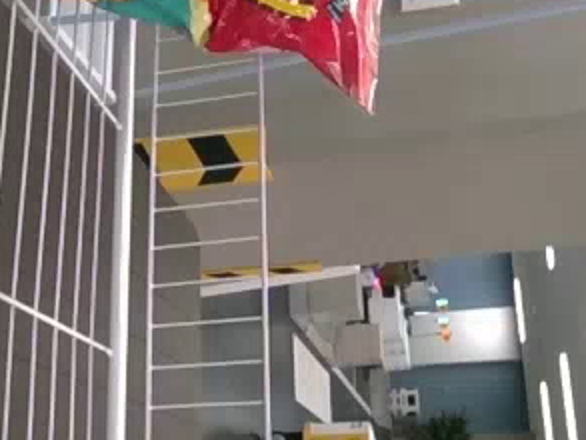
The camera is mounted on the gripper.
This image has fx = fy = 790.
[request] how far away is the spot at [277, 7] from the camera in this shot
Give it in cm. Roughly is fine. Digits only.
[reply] 49
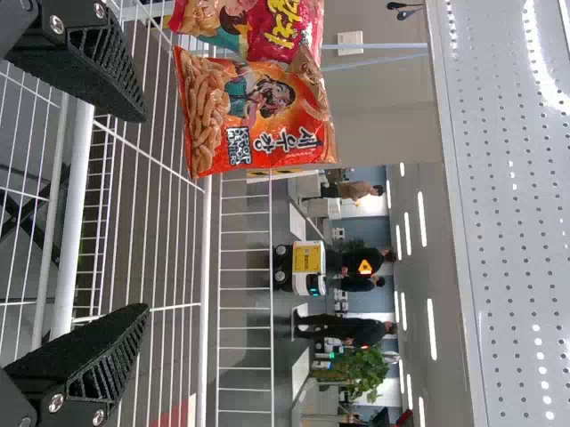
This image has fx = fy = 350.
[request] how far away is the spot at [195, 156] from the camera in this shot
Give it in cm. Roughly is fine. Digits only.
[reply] 47
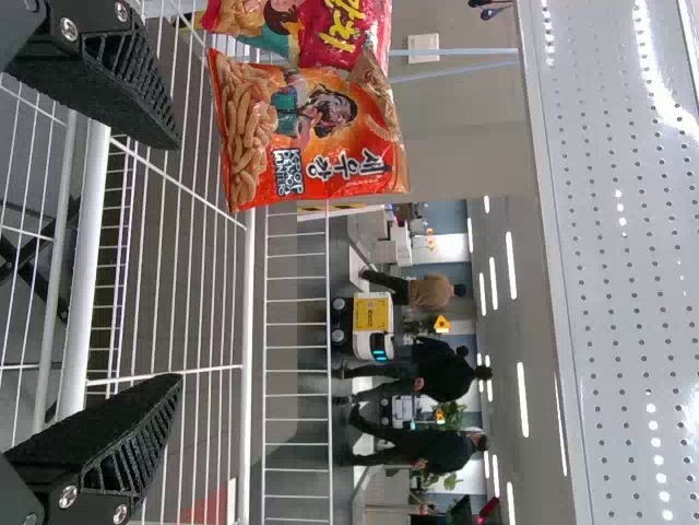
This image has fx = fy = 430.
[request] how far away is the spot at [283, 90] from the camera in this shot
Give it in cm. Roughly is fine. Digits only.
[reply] 46
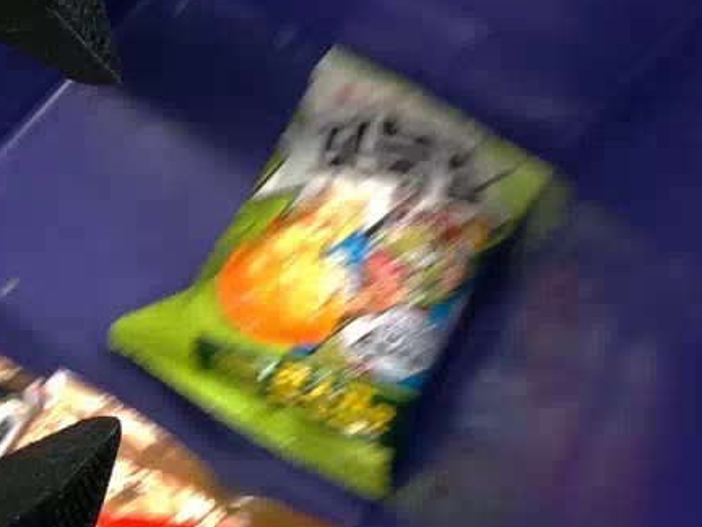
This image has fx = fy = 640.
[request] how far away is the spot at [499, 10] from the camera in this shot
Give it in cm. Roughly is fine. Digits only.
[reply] 32
